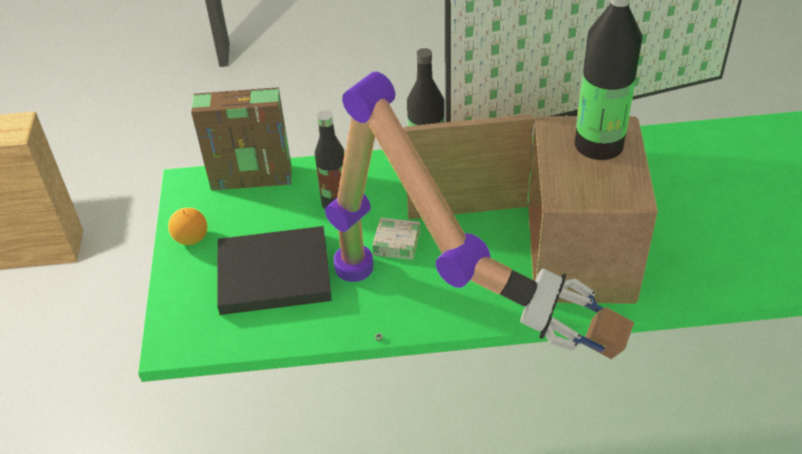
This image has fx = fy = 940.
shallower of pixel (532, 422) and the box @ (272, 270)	The box @ (272, 270).
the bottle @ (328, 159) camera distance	183 cm.
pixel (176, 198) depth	198 cm.
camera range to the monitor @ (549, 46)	176 cm.
